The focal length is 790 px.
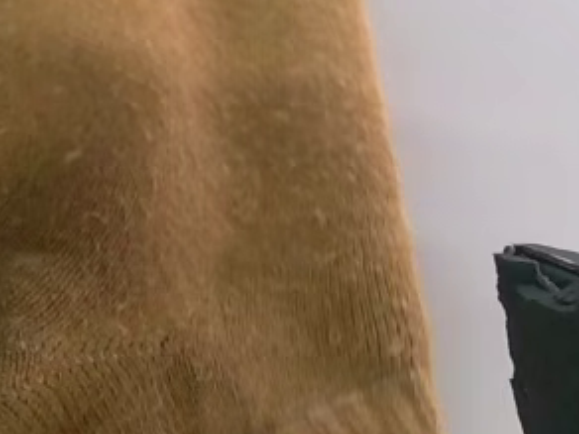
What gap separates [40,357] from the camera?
9.1 centimetres

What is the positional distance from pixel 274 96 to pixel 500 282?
40mm

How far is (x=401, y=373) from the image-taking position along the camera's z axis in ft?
0.356

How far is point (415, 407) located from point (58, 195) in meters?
0.055

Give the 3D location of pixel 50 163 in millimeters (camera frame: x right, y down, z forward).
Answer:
(-30, -7, 95)

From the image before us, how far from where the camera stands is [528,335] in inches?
3.74

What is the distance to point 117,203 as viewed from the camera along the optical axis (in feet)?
0.322

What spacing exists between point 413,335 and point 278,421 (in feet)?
0.072

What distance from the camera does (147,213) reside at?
0.101 m

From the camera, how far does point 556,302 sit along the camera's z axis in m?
0.091

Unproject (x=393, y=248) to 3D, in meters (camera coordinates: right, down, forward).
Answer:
(0.014, 0.004, 0.112)

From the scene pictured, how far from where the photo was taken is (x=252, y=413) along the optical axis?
0.102 meters

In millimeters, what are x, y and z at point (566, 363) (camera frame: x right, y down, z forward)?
(28, 15, 88)

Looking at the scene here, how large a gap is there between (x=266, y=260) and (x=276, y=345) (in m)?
0.012

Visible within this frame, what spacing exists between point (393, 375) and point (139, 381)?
0.034 metres

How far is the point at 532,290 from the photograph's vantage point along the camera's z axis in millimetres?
96

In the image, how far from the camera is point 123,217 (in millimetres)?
99

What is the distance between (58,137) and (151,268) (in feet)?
0.067
